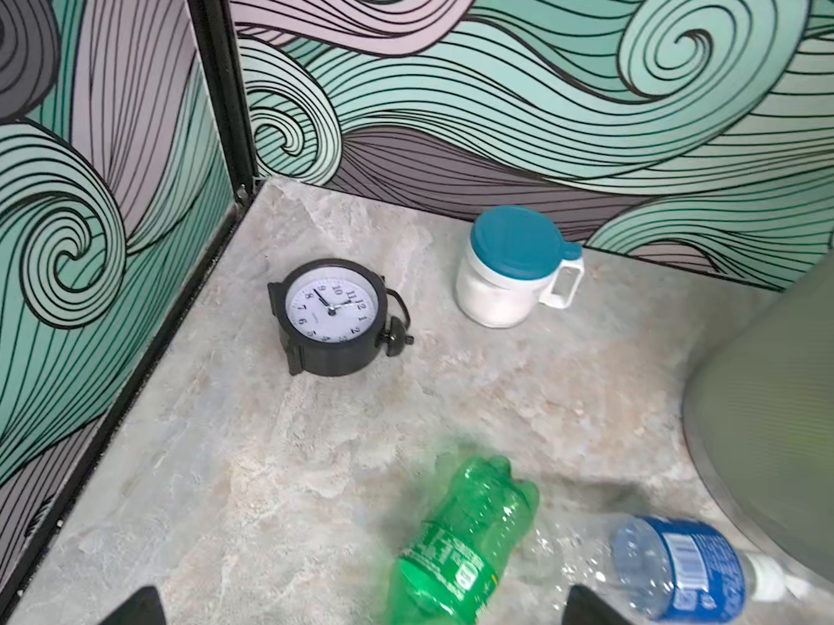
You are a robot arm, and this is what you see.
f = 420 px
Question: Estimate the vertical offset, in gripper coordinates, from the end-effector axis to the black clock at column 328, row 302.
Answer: 40mm down

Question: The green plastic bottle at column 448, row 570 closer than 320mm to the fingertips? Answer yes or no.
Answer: Yes

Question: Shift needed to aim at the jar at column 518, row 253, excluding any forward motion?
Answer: 141mm to the right / 3mm up

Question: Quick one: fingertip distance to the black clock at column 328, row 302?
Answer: 314mm

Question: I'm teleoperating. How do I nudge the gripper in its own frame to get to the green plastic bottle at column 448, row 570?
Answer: 54mm to the right / 135mm down / 114mm forward

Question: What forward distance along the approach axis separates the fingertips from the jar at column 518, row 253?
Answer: 306mm

